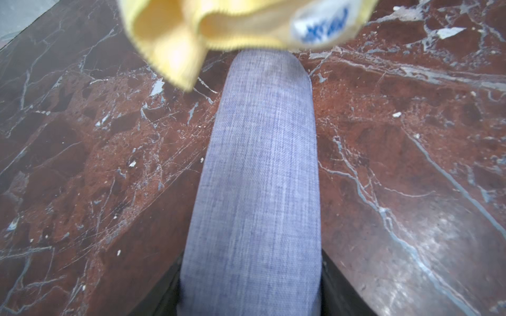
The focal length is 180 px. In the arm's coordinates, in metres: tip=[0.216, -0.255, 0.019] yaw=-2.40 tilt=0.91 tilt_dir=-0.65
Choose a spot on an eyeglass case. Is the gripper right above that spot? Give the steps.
Eyeglass case: at (260, 163)
Going straight down, the gripper lands at: (257, 255)
Error right in the image ≈ 0.010 m
Error up in the image ≈ 0.040 m
Image right, in the arm's axes = (cos(yaw), sin(yaw)) = (cos(-2.40), sin(-2.40)) = (-0.737, -0.675)
Image up, in the arm's axes = (-sin(yaw), cos(yaw)) = (0.675, -0.737)
Move = error right × image right + error up × image up = 0.010 × (-0.737, -0.675) + 0.040 × (0.675, -0.737) = (0.020, -0.036) m
New position = tip + move = (0.216, -0.255) + (0.020, -0.036) = (0.236, -0.291) m
Length of the move = √(0.020² + (-0.036)²) = 0.041 m
Lined up (within 0.02 m)? 0.041 ≥ 0.02, so no
